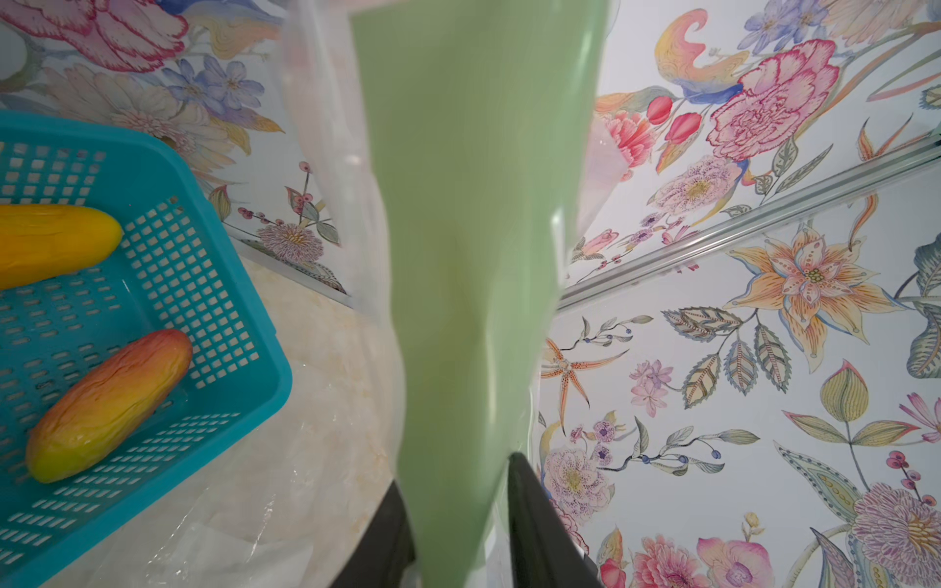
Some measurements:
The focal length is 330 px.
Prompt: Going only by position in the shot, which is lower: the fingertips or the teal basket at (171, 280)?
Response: The fingertips.

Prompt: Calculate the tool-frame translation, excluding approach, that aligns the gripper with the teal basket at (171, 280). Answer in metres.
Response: 0.289 m left; 0.053 m down.

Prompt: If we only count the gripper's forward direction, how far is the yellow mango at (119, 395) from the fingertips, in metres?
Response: 0.131 m.

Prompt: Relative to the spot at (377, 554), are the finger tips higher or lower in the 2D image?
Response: Higher.

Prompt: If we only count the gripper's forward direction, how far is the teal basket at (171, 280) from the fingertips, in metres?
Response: 0.229 m.

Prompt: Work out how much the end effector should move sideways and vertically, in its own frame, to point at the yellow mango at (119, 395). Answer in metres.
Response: 0.270 m left; 0.098 m down.

